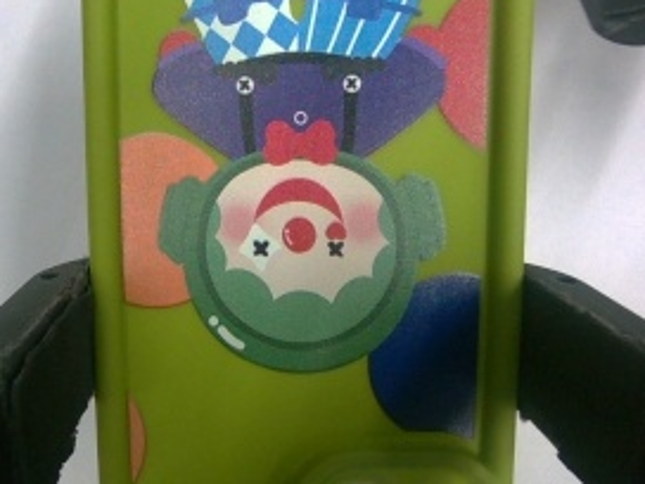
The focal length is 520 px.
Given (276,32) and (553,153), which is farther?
(553,153)

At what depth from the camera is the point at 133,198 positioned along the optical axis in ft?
0.262

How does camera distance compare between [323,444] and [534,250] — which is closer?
[323,444]

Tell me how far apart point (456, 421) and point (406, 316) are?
0.76 inches

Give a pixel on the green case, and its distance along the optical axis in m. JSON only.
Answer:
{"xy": [297, 364], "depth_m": 0.084}

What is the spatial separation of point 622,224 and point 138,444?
0.166m

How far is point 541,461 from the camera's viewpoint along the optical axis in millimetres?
174

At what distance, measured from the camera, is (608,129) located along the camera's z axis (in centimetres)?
18.1

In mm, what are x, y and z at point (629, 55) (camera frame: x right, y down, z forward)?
(99, -60, 183)

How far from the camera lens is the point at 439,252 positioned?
86mm

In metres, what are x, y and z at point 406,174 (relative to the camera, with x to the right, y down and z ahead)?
(0.013, -0.011, 0.085)

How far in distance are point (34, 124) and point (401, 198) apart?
12.0 centimetres

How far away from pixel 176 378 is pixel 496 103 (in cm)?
6.7

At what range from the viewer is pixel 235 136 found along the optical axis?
0.266 feet

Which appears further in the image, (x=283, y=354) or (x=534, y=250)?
(x=534, y=250)

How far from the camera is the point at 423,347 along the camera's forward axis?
3.39 inches

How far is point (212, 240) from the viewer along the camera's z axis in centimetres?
8.1

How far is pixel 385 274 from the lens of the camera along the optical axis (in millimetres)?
85
